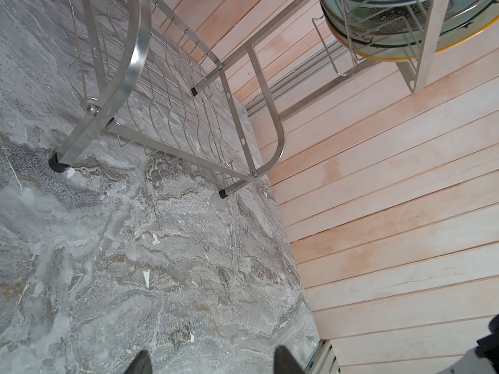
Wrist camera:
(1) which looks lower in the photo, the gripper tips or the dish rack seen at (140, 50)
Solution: The gripper tips are lower in the photo.
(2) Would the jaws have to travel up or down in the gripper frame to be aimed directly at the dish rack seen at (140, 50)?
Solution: Move up.
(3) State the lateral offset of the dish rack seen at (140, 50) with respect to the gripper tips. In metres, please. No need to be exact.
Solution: 0.05 metres left.
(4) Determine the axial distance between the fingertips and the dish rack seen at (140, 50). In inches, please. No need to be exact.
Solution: Something like 6 inches.
